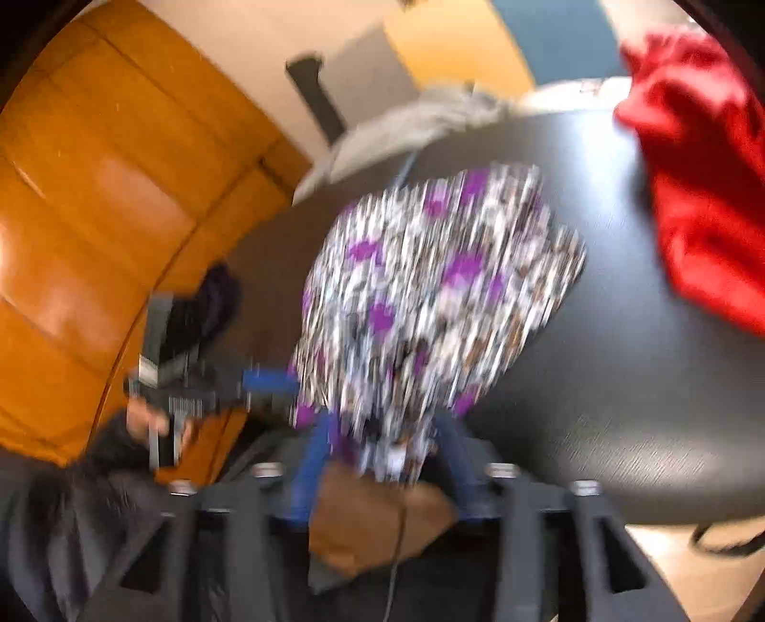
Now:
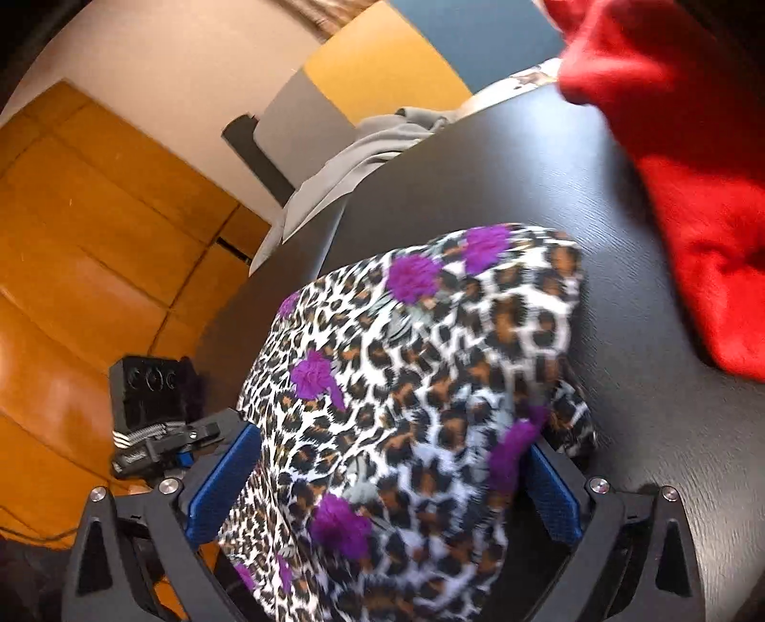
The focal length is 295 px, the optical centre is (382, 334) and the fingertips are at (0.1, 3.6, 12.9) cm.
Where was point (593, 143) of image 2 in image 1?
[624, 156]
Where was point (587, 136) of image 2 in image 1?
[622, 151]
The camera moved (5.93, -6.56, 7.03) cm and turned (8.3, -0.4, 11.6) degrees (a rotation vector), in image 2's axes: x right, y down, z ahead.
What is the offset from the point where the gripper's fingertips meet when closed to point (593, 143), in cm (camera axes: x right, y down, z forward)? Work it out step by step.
In image 1: (624, 156)
Lens distortion: too large to triangulate
Estimated depth ≈ 13.6 cm
Right of the camera ≈ 15.2 cm
Down from the camera ≈ -13.8 cm
Offset = (right, down, depth) − fingertips = (15.2, -13.8, 13.6) − (0.1, 3.6, 12.9) = (15.1, -17.4, 0.7) cm
Between the fingers? no
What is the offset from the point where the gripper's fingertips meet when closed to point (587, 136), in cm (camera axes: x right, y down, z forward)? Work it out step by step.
In image 1: (622, 151)
Lens distortion: too large to triangulate
Estimated depth ≈ 14.2 cm
Right of the camera ≈ 15.4 cm
Down from the camera ≈ -15.0 cm
Offset = (right, down, depth) − fingertips = (15.4, -15.0, 14.2) − (0.1, 3.6, 12.9) = (15.3, -18.6, 1.3) cm
Between the fingers? no
